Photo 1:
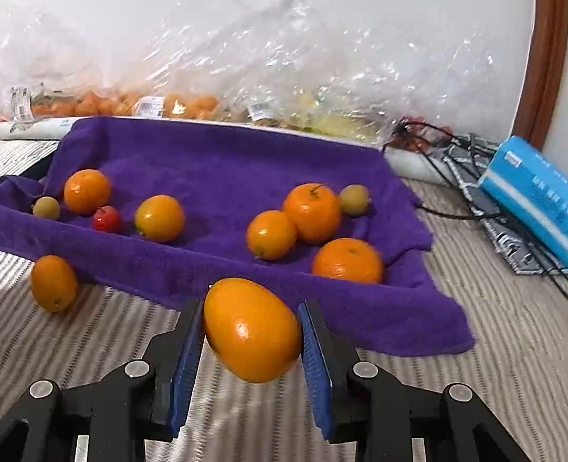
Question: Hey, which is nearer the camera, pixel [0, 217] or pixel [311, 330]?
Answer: pixel [311, 330]

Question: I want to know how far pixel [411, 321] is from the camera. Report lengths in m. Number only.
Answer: 0.164

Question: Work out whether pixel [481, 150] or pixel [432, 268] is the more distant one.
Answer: pixel [481, 150]

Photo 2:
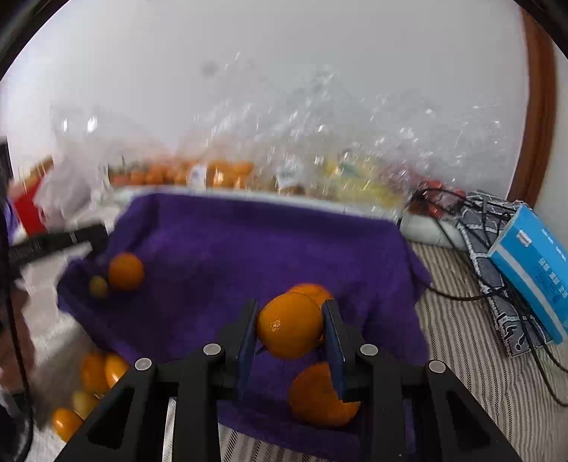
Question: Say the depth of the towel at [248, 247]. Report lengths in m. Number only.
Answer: 0.245

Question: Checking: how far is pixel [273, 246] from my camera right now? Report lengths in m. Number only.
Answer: 0.244

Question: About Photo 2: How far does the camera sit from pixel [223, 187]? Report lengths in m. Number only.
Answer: 0.336

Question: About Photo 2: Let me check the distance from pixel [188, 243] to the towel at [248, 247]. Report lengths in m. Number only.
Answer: 0.075

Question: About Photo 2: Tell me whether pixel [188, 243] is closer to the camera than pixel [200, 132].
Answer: Yes

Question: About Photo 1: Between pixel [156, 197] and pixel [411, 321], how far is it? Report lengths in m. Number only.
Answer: 0.181

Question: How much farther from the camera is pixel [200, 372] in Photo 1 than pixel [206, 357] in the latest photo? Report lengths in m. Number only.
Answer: 0.082

